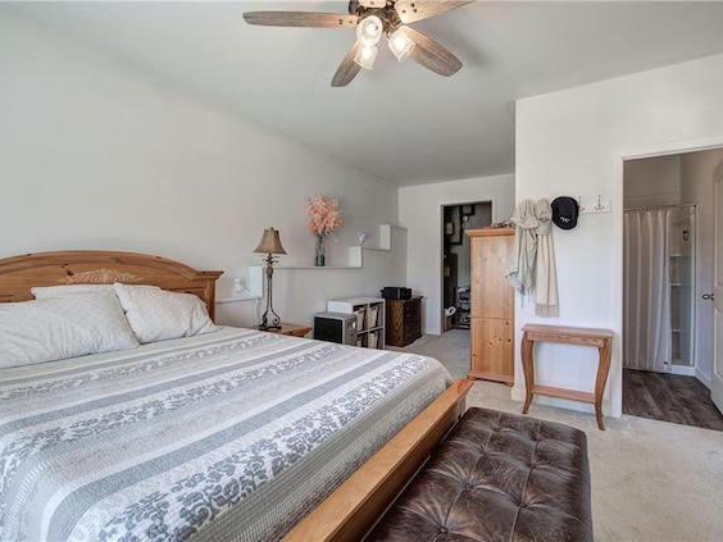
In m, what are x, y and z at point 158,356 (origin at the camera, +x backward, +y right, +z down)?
(-1.70, -1.00, 0.43)

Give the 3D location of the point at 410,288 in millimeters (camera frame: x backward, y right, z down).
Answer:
(-5768, 842, 305)

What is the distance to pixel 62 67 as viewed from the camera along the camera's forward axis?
2160 millimetres

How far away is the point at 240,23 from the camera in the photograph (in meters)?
2.05

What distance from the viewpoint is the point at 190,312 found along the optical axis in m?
2.26

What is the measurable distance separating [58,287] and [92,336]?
50cm

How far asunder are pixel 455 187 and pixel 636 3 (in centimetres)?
379

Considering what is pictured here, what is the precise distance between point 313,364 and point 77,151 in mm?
2109

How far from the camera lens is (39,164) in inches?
81.4

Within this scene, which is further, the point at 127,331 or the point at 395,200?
the point at 395,200

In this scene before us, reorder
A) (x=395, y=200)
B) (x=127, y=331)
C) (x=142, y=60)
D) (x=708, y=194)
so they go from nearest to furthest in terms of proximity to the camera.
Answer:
1. (x=127, y=331)
2. (x=142, y=60)
3. (x=708, y=194)
4. (x=395, y=200)

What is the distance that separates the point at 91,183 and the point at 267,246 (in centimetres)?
125

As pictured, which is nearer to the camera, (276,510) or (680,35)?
(276,510)

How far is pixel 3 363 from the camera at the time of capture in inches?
59.3

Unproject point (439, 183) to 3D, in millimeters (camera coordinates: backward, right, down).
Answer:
(-5785, 1326, -1485)

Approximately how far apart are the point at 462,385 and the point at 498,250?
2.17 meters

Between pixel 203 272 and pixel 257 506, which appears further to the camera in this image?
pixel 203 272

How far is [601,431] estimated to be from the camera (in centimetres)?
243

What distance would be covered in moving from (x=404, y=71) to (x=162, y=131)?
191 cm

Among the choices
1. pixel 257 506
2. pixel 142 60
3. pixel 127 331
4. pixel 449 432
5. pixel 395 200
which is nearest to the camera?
pixel 257 506

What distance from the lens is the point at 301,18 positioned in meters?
1.61

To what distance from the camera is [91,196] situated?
2290 millimetres

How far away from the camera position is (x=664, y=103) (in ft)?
8.18
